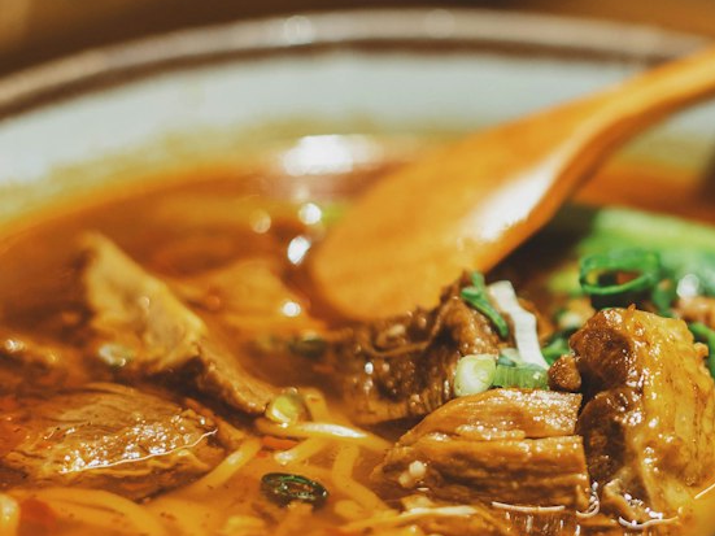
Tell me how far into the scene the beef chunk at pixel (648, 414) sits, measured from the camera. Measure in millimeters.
372 millimeters
